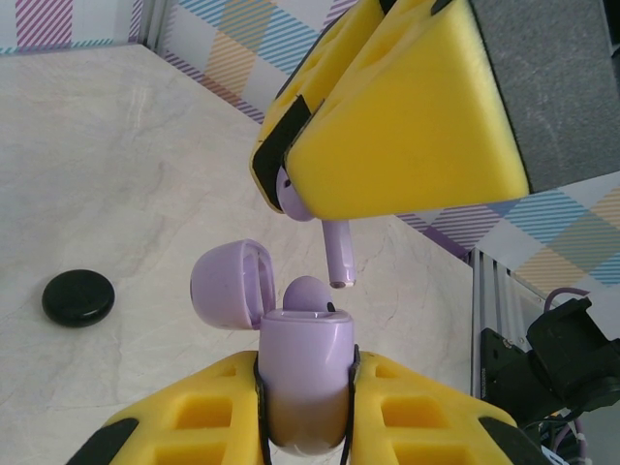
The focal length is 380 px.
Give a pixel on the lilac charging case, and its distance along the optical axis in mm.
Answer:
(302, 373), 72 mm

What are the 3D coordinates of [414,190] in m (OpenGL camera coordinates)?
(0.019, 0.008, -0.067)

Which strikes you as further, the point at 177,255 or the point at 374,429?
the point at 177,255

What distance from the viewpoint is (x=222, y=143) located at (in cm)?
56.8

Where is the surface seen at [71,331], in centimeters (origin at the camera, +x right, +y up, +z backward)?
(-17.7, -7.5, -28.6)

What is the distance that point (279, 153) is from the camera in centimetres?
9.0

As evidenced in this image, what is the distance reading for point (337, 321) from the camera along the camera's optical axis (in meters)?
0.075

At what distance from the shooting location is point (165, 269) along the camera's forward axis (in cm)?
36.5

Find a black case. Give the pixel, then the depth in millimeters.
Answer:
(77,298), 288 millimeters

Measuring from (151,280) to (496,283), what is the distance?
55.7 centimetres

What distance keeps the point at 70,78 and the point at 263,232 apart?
34.2 centimetres

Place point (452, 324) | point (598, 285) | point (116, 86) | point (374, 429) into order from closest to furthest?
1. point (374, 429)
2. point (452, 324)
3. point (116, 86)
4. point (598, 285)

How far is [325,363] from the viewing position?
7.2 centimetres

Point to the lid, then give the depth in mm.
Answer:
[232,283], 80 mm

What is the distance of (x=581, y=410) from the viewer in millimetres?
363

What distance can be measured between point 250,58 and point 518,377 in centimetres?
65.0

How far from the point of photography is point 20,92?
44.9 cm

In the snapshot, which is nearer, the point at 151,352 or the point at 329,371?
the point at 329,371

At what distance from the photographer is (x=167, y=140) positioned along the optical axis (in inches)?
20.06
